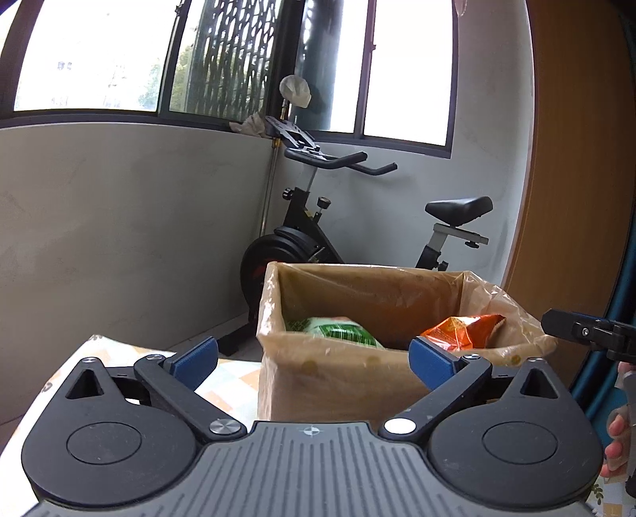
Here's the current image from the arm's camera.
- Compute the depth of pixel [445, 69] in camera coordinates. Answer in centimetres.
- 114.1 cm
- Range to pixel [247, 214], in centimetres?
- 148.2 cm
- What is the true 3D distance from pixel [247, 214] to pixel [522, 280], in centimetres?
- 127.1 cm
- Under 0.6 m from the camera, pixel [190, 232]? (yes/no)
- no
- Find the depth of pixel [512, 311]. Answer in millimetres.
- 302 mm
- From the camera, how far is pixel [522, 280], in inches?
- 22.8 in
